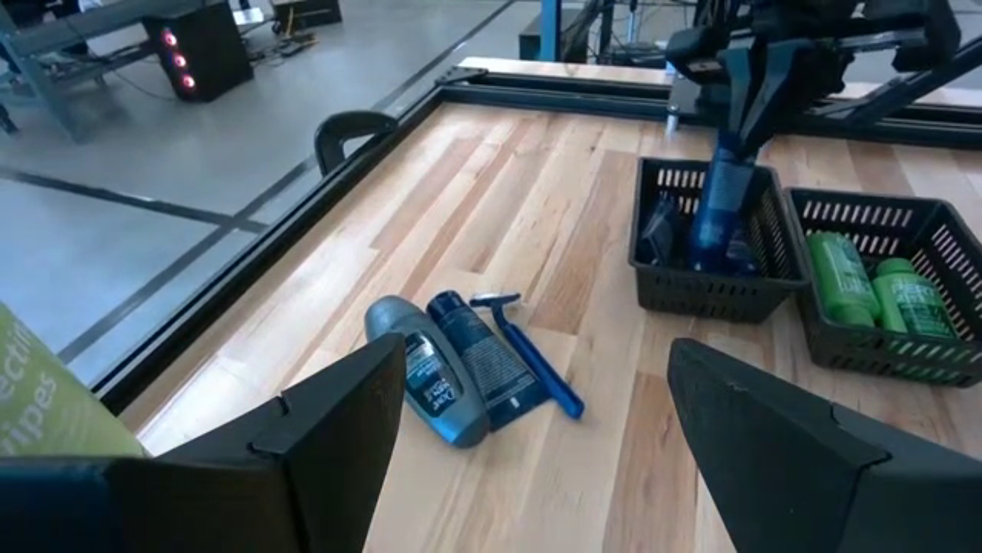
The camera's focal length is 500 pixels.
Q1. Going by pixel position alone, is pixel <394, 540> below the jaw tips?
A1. Yes.

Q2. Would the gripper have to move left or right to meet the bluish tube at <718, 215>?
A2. Right!

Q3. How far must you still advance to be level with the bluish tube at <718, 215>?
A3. The bluish tube at <718, 215>: 0.256 m.

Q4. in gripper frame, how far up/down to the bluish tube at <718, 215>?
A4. Go 0.023 m down.

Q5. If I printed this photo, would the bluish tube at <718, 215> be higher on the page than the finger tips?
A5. Yes.

